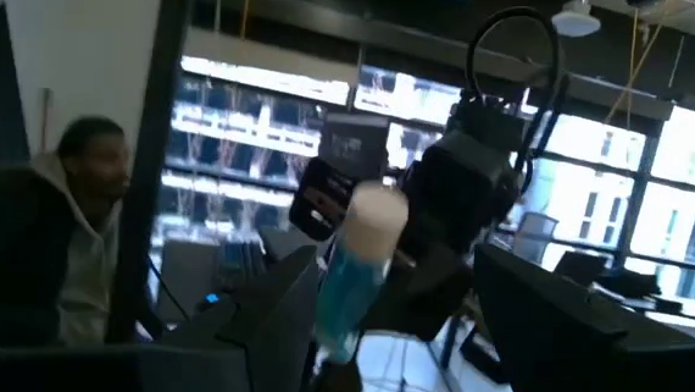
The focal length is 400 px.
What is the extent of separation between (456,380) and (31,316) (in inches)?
94.17

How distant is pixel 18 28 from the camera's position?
2820 millimetres

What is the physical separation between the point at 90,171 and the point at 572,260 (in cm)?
274.6

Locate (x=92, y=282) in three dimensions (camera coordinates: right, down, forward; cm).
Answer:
(-77.0, 26.1, 122.0)

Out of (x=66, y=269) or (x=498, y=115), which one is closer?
(x=498, y=115)

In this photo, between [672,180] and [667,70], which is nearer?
[667,70]

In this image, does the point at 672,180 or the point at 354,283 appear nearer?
the point at 354,283

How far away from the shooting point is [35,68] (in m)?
3.01

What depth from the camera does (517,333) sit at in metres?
0.08

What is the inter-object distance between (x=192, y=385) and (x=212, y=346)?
0.01 metres

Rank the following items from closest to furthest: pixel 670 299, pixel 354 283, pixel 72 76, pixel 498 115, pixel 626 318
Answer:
pixel 626 318 → pixel 354 283 → pixel 498 115 → pixel 670 299 → pixel 72 76

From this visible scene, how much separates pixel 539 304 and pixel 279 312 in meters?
0.05

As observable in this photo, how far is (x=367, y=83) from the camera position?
3606mm

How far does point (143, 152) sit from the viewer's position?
593 mm

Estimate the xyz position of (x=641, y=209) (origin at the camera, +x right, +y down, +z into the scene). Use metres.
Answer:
(2.961, 0.135, 3.808)

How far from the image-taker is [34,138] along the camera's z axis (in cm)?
308.8

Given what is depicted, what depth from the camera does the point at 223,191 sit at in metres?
3.69

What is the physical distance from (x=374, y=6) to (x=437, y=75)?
841 millimetres

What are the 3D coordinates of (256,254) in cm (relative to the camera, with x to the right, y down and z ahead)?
(-31.8, 20.6, 141.3)

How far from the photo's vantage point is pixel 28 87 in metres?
2.97

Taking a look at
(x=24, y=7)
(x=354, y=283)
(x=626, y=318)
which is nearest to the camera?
(x=626, y=318)

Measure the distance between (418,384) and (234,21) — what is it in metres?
3.21

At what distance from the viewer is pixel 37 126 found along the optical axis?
310.3cm
